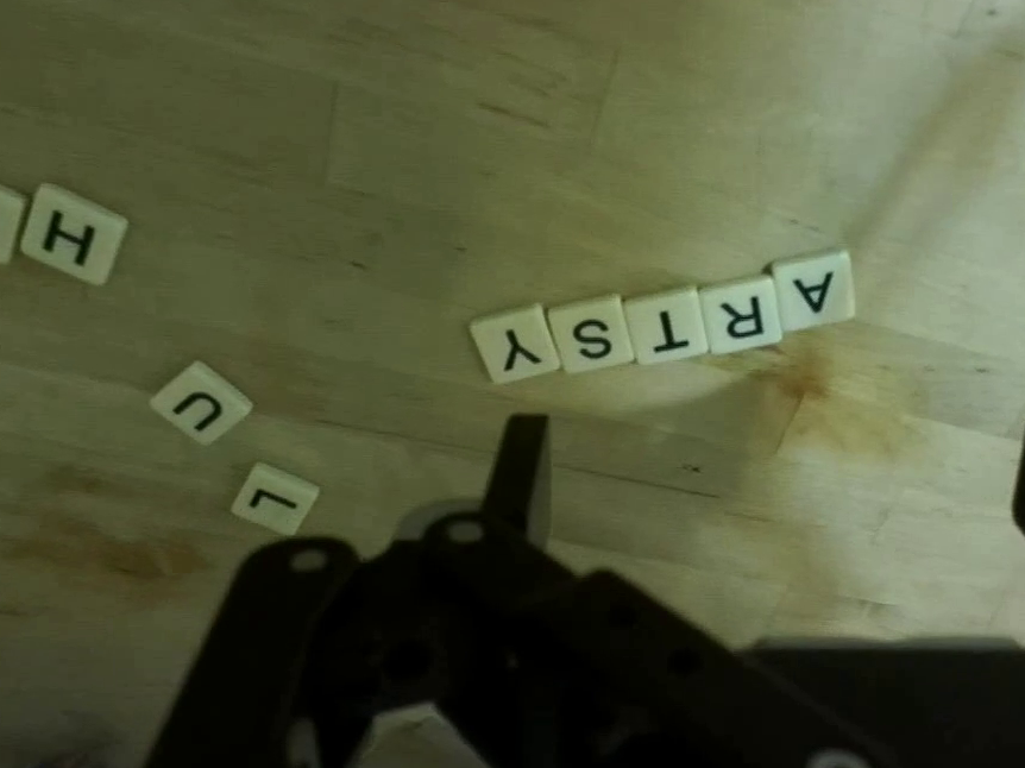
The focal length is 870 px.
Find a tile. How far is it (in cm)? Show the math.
Pixel: (200, 403)
Opposite edges: (171, 380), (230, 427)
Apparent size = sqrt((230 - 171)^2 + (427 - 380)^2) = 75 px
True size: about 1.8 cm
Distance from the camera = focal length * true size / apparent size = 870 * 1.8 / 75 = 20.9 cm
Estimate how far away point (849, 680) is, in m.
0.09
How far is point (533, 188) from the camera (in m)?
0.20
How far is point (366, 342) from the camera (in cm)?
21.9
